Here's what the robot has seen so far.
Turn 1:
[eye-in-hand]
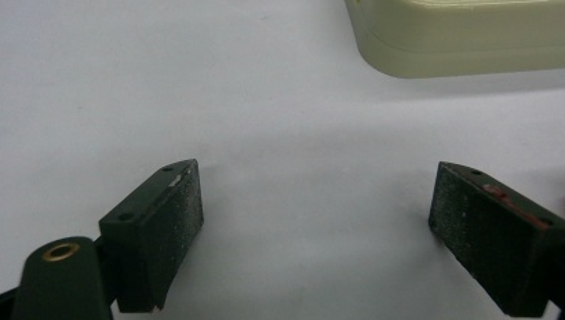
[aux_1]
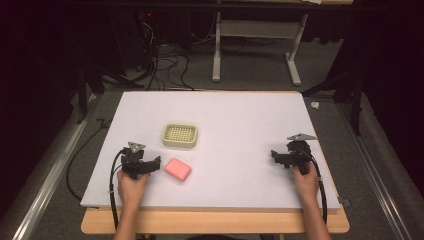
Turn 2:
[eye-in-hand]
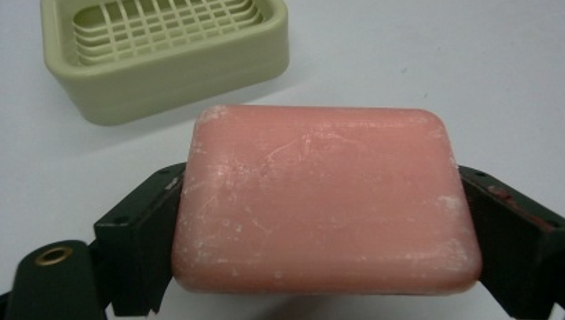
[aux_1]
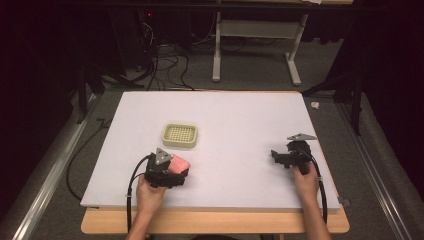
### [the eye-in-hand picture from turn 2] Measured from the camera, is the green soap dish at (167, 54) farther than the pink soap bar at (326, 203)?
Yes.

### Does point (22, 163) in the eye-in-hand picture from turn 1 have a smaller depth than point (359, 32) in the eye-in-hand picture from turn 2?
Yes.

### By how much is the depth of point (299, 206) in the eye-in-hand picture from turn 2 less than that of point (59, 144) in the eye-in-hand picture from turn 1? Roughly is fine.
44 mm.

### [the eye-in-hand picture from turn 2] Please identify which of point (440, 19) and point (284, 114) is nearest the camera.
Point (284, 114).

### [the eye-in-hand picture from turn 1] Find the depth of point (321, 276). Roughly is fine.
92 mm.

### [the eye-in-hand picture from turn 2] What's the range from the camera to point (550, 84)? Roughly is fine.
186 mm.

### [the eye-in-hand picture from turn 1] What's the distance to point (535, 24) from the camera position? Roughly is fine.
112 mm.

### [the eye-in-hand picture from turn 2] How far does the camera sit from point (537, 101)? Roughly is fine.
178 mm.

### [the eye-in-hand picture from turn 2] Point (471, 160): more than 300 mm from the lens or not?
No.

